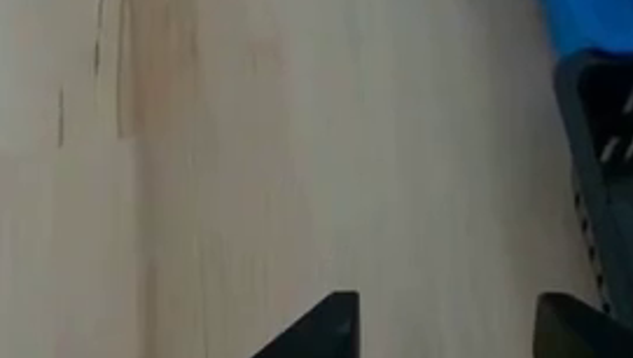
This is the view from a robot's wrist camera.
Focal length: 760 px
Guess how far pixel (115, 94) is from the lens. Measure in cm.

22.4

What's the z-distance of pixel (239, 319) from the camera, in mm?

200

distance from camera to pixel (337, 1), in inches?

8.9

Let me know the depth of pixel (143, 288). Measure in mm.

205

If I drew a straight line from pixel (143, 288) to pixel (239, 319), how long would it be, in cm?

2.7

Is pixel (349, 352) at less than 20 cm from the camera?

Yes.

